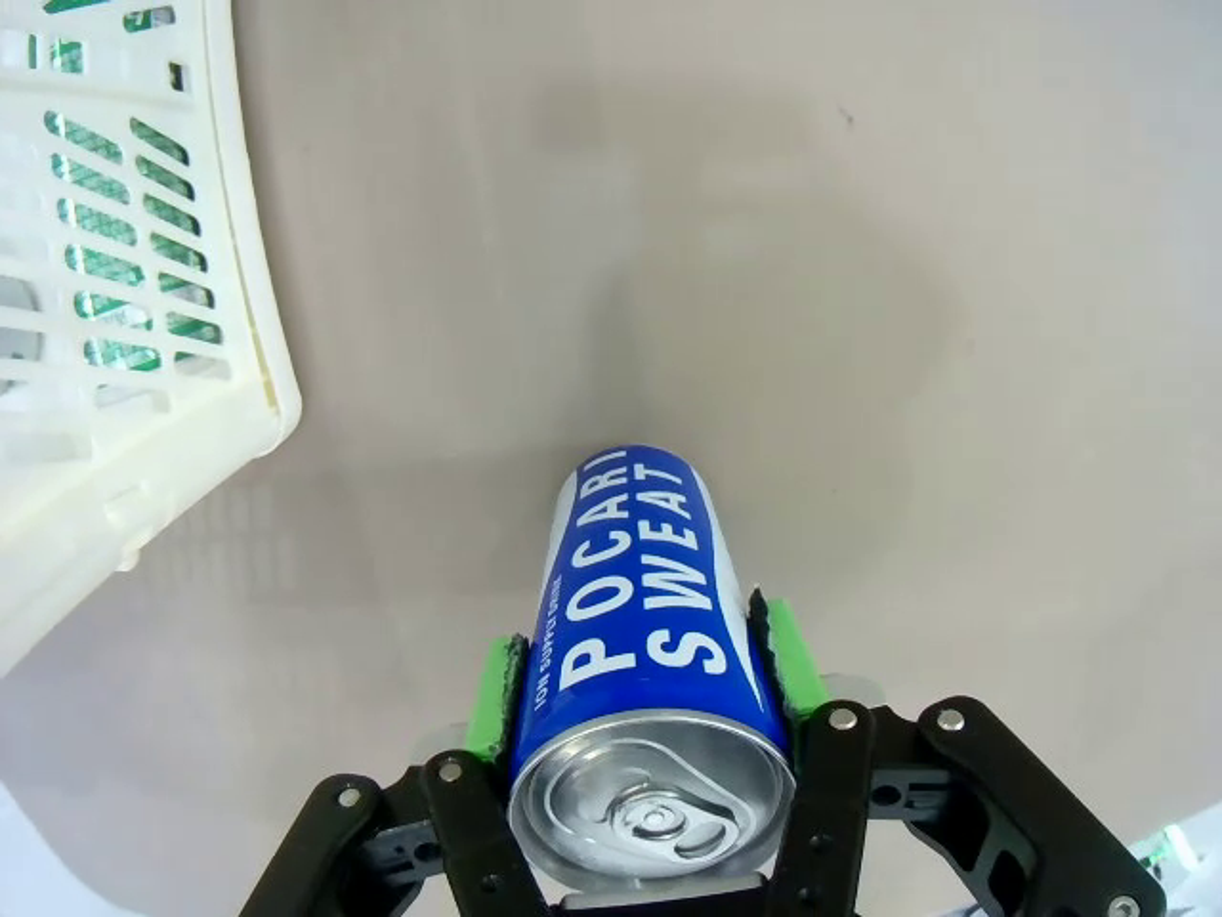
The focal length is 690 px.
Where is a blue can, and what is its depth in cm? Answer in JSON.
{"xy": [644, 629], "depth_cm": 12.1}
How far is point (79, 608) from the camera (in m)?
0.26
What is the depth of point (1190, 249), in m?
0.19
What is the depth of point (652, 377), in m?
0.22
